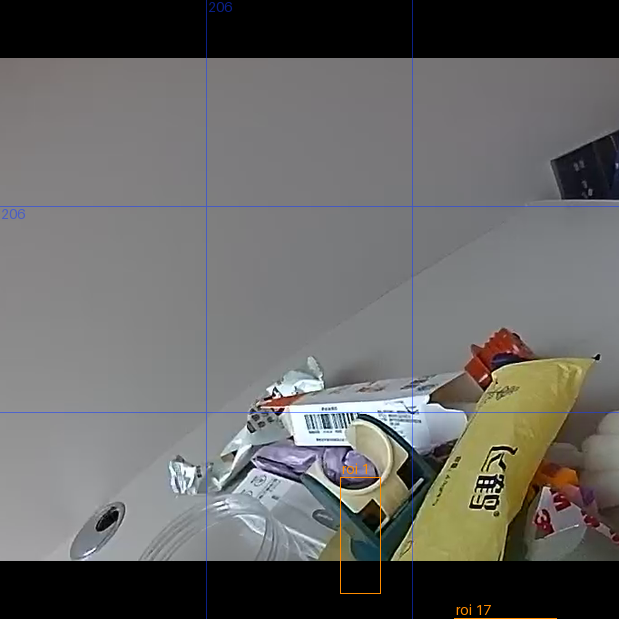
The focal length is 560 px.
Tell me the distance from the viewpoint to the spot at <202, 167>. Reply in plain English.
Around 48.1 cm.
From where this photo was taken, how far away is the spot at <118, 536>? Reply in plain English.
I'd say 39.7 cm.
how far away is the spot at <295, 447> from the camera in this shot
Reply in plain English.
Roughly 30.2 cm.
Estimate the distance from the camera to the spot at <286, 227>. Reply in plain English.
It's about 51.9 cm away.
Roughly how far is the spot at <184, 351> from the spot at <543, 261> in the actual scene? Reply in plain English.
Somewhere around 32.2 cm.
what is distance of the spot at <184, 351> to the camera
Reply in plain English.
49.0 cm, roughly.
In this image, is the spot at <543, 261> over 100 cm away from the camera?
no
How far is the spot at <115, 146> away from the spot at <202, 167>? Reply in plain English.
roughly 8.1 cm
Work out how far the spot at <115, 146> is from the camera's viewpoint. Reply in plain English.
44.8 cm from the camera.
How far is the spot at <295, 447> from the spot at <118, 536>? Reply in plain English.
Just about 19.8 cm.
